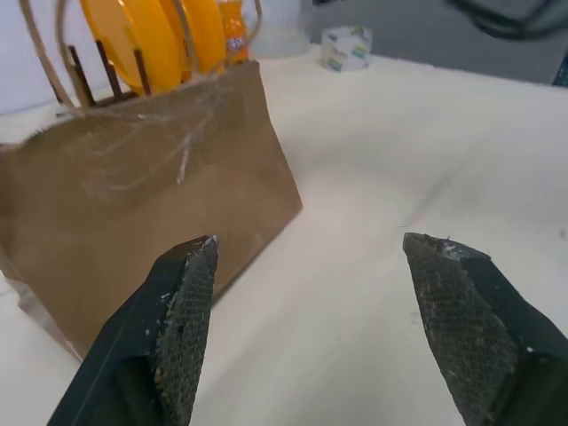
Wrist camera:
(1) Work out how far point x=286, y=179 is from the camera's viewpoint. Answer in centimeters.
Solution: Close to 29.0 centimeters.
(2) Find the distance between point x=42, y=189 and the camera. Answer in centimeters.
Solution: It's roughly 16.2 centimeters from the lens.
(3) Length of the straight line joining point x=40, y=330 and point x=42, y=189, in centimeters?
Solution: It's about 11.0 centimeters.
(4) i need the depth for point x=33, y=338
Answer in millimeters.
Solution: The camera is 214 millimeters from point x=33, y=338.
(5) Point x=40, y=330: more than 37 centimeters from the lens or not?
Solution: No.
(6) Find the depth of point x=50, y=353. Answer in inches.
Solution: 8.1 inches.
